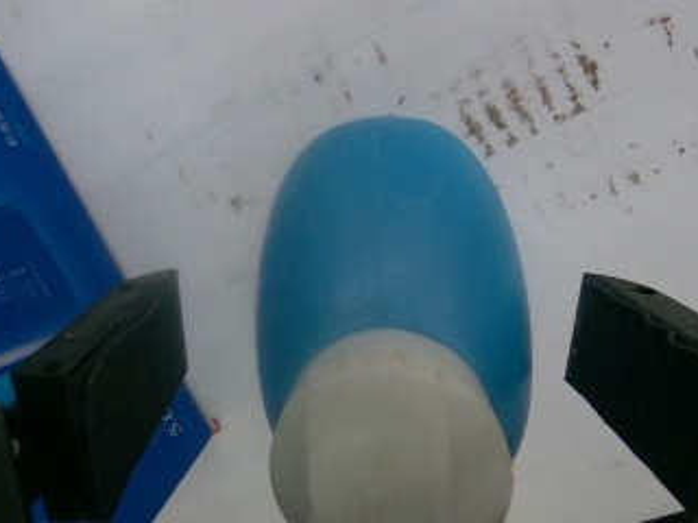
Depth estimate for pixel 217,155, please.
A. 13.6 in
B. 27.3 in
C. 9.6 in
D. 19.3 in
C. 9.6 in
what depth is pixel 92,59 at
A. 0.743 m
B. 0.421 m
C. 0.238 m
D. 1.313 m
C. 0.238 m
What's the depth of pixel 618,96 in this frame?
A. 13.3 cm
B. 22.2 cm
B. 22.2 cm
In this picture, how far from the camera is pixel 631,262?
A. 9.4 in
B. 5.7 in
A. 9.4 in
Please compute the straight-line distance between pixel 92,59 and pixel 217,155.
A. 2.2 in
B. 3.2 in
B. 3.2 in
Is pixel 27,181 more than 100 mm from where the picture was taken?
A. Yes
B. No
A. Yes
